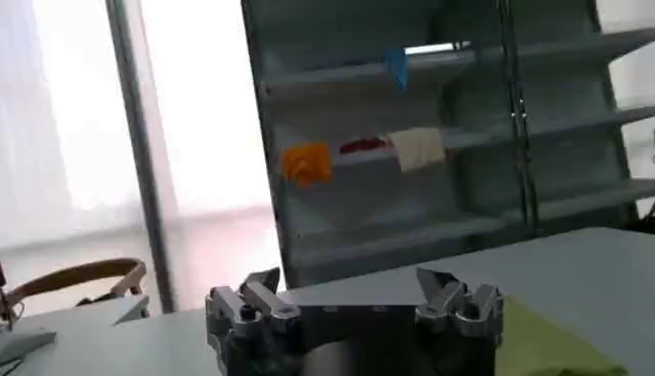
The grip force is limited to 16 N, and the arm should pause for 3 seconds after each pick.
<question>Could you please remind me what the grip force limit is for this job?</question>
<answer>The grip force limit is 16 N.</answer>
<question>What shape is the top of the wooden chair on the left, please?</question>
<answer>The top of the chair is a rounded curve.</answer>
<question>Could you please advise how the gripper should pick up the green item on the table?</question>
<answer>Pinch an edge gently and lift slowly.</answer>
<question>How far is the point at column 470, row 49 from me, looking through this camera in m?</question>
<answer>Roughly 1.4 metres</answer>
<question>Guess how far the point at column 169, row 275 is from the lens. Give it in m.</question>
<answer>Roughly 1.8 metres</answer>
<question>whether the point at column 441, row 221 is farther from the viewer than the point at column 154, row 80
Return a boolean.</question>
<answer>False</answer>
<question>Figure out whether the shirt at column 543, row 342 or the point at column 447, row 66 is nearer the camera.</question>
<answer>The shirt at column 543, row 342</answer>
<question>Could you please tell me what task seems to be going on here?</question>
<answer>The robot seems to be handling pieces of fabric, perhaps to fold or tidy them.</answer>
